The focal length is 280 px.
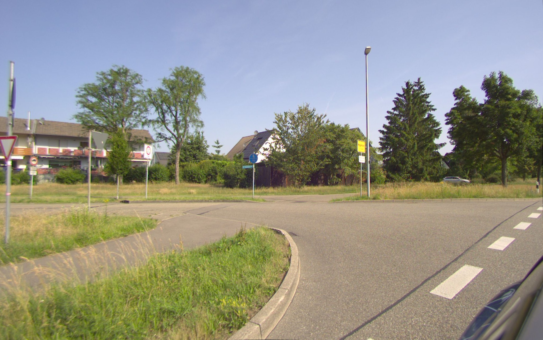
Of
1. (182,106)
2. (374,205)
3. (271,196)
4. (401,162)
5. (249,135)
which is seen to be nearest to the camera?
(374,205)

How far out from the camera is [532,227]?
7375mm

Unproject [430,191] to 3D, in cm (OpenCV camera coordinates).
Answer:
(866, 125, 1500)

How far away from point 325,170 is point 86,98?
93.8ft

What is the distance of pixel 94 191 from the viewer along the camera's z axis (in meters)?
23.6

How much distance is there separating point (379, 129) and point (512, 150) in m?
18.5

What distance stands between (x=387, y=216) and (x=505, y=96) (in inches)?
900

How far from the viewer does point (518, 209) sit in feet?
36.1

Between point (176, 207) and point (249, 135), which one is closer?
point (176, 207)

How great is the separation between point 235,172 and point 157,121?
10557mm

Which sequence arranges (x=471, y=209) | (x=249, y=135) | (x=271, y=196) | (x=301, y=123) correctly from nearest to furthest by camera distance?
(x=471, y=209), (x=271, y=196), (x=301, y=123), (x=249, y=135)

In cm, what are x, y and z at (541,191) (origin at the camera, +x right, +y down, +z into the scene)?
(1803, 156, 1848)

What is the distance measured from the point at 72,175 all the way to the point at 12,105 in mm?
32761

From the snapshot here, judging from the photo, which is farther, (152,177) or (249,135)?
(249,135)

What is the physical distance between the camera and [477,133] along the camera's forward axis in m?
24.0

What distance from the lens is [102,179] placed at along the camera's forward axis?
126 feet

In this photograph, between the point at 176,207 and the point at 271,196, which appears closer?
the point at 176,207

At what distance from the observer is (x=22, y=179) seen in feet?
97.8

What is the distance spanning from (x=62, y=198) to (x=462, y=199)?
79.8 ft

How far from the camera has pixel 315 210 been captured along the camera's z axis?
11496 mm

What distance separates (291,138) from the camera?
2724 centimetres

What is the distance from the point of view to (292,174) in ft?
87.9

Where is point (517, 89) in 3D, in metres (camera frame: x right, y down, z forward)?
(19.90, -5.93, 22.39)
